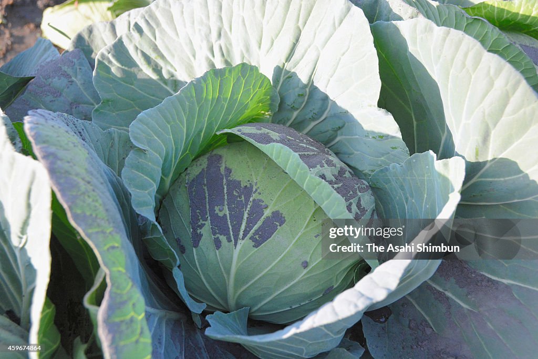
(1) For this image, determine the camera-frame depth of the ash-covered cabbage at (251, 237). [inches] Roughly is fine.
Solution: 22 in, roughly.
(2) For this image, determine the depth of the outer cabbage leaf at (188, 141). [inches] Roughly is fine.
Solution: 23 in, roughly.
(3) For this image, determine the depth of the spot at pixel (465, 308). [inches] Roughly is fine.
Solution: 23 in, roughly.
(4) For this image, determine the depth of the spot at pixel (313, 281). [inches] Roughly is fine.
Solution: 22 in, roughly.
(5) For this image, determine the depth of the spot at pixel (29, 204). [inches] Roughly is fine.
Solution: 18 in, roughly.
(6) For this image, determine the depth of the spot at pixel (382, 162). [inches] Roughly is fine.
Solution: 23 in, roughly.
